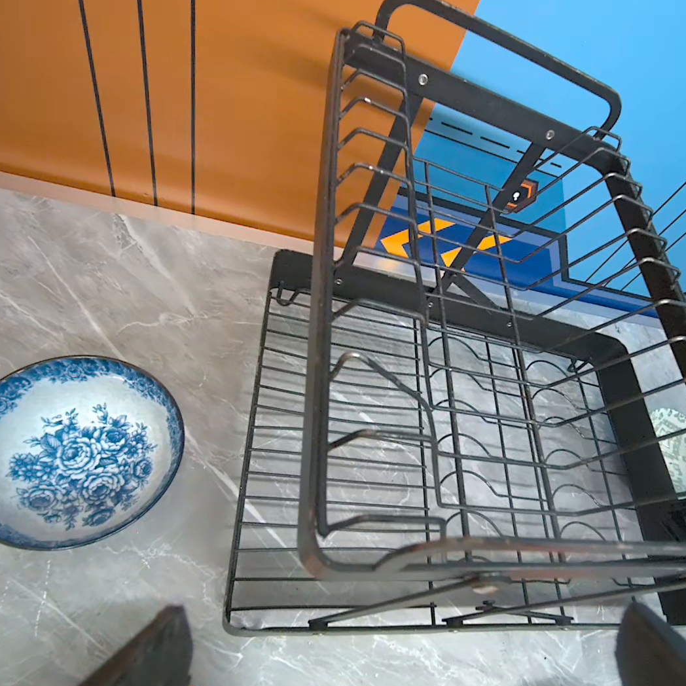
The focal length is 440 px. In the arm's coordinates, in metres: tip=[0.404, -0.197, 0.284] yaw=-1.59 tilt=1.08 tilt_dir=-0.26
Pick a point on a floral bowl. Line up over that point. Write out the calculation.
Floral bowl: pixel (67, 442)
Going straight down, the gripper lands at: (246, 665)
Offset right in the image ≈ -0.143 m
Offset up in the image ≈ 0.125 m
Image right, in the arm's axes = (cos(yaw), sin(yaw)) = (cos(-1.59), sin(-1.59)) = (-0.019, -1.000)
Image up, in the arm's axes = (-sin(yaw), cos(yaw)) = (1.000, -0.019)
Move = offset right × image right + offset up × image up = -0.143 × (-0.019, -1.000) + 0.125 × (1.000, -0.019) = (0.128, 0.141) m
Goal = tip + move = (0.404, -0.197) + (0.128, 0.141) = (0.532, -0.056) m
Length of the move = √(0.128² + 0.141²) = 0.190 m
Already lined up (within 0.02 m)? 0.190 ≥ 0.02, so no
